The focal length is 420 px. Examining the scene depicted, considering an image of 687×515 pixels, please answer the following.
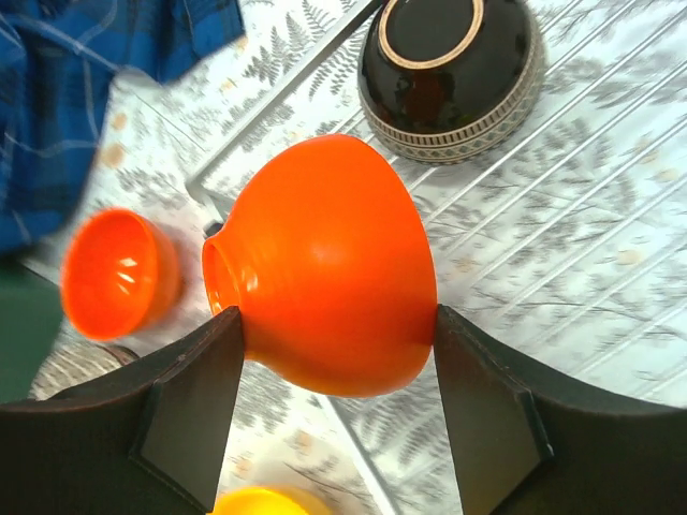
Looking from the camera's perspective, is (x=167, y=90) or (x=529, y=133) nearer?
(x=529, y=133)

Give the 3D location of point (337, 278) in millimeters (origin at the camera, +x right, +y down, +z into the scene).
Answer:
(-2, 5, 131)

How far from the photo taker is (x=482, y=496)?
0.318ft

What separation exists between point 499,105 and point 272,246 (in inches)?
6.13

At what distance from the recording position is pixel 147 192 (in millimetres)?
422

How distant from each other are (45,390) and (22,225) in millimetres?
188

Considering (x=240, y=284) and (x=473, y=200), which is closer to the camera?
(x=240, y=284)

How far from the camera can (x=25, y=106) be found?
437 mm

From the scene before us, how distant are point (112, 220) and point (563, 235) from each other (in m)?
0.352

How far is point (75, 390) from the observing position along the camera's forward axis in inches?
3.06

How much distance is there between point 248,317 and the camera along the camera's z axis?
5.49 inches

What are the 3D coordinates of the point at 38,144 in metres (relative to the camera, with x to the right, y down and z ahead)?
(-0.323, -0.125, 0.440)

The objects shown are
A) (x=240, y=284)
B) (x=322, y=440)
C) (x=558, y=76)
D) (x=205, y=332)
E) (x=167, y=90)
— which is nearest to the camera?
(x=205, y=332)

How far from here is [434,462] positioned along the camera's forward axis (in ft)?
0.925

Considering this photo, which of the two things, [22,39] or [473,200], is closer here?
[473,200]

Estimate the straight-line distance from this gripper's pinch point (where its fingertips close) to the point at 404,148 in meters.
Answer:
0.140

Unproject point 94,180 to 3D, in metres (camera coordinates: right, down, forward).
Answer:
(-0.272, -0.089, 0.457)

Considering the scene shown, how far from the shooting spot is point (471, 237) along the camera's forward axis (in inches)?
11.49

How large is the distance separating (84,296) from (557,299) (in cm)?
38.0

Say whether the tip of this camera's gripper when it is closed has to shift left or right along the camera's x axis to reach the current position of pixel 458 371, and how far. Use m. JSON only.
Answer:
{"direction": "right", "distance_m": 0.033}

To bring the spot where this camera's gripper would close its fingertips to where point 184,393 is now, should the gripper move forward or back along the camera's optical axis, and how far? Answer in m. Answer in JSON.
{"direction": "back", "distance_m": 0.059}

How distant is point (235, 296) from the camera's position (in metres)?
0.147

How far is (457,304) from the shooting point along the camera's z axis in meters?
0.290

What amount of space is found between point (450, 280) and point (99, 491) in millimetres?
257

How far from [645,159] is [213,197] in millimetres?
331

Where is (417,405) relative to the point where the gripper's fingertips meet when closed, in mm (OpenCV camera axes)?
(52, 80, 142)

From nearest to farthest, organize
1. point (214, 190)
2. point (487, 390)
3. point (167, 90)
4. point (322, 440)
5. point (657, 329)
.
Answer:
point (487, 390) → point (657, 329) → point (322, 440) → point (214, 190) → point (167, 90)
